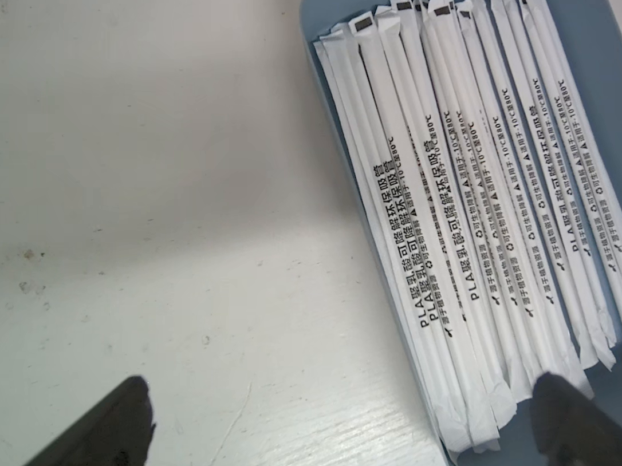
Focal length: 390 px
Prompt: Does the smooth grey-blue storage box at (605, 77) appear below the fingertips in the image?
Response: No.

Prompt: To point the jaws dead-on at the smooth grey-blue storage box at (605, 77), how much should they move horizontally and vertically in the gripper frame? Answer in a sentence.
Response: It's 16.1 centimeters to the right and 3.1 centimeters up in the gripper's frame.

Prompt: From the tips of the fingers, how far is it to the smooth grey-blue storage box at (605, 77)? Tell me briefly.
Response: 24.4 centimeters away.

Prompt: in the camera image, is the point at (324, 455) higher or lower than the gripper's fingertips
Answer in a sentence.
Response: In the camera image, the point at (324, 455) appears lower than the gripper's fingertips.

